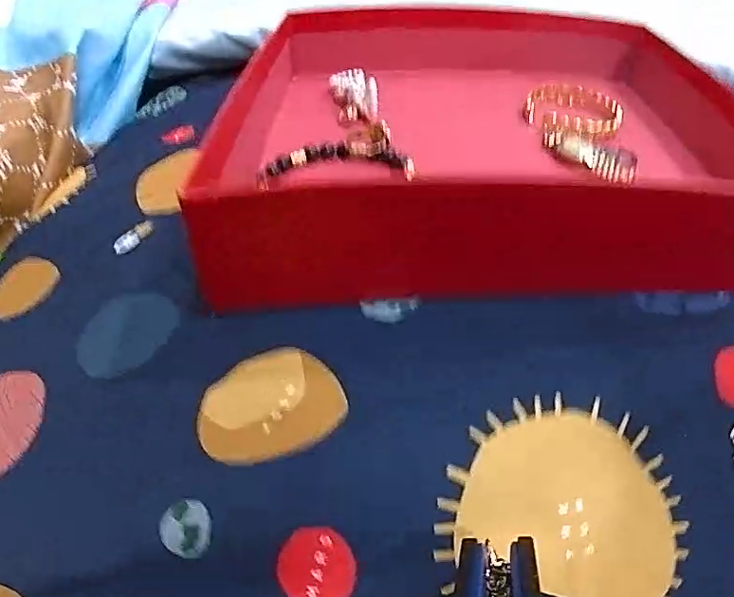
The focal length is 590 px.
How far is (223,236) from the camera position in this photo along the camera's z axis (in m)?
0.180

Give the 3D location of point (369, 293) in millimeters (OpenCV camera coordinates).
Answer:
(1, -2, 198)

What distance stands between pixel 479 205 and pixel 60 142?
26.7cm

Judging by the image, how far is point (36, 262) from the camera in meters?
0.244

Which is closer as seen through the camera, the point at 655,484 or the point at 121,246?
the point at 655,484

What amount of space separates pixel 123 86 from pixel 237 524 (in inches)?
13.36

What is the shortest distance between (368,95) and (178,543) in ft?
0.836

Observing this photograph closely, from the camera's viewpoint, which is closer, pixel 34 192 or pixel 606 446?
pixel 606 446

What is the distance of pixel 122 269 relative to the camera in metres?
0.231

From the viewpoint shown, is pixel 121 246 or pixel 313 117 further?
pixel 313 117

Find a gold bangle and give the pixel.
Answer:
[571, 109]

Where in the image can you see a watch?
(595, 157)

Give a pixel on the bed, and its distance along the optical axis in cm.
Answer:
(136, 528), 14.2 cm

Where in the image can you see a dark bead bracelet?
(330, 152)

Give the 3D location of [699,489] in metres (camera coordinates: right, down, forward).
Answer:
(0.092, 0.052, 0.137)

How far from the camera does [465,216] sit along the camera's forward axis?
0.176m

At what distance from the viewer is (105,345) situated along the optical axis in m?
0.198

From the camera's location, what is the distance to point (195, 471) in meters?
0.155

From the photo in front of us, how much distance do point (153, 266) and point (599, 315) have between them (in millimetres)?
173

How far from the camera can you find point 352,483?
0.483 ft

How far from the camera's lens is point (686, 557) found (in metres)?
0.124
